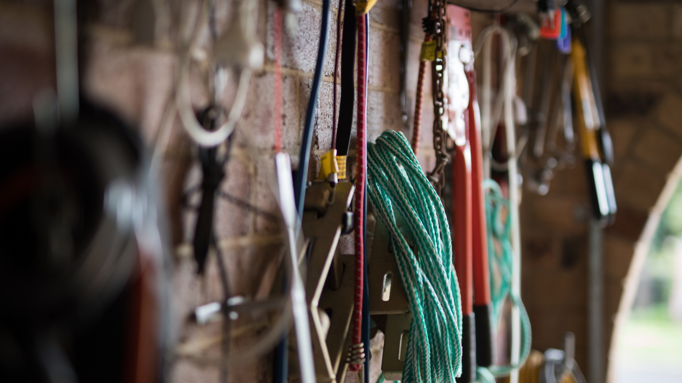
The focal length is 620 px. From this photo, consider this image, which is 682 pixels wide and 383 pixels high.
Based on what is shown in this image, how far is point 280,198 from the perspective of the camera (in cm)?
73

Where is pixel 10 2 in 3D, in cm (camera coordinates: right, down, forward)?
(-27, -15, 51)

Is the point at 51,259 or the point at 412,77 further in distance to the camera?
the point at 412,77

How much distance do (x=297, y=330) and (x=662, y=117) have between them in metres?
2.01

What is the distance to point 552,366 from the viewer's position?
6.09ft

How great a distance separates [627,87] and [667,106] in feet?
0.50

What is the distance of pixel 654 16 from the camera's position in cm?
222

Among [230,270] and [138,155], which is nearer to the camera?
[138,155]

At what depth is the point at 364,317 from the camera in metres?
0.91

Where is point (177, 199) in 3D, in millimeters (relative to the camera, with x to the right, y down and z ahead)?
(-179, 9, 687)

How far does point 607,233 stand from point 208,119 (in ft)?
6.59

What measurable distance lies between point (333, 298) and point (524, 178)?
152 cm

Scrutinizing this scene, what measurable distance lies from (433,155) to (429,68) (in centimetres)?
21

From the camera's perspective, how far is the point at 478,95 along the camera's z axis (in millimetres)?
1699

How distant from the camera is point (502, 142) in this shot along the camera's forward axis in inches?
67.2

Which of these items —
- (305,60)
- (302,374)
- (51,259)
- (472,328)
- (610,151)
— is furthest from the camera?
(610,151)

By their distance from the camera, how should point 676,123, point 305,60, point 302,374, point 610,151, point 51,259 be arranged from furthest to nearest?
1. point 676,123
2. point 610,151
3. point 305,60
4. point 302,374
5. point 51,259

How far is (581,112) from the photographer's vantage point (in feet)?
5.93

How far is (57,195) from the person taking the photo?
18.7 inches

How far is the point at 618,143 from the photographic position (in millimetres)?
2286

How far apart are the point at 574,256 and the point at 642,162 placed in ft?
1.41

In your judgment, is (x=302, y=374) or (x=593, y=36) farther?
(x=593, y=36)

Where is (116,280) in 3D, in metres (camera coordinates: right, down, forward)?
(-0.18, 0.07, 0.51)
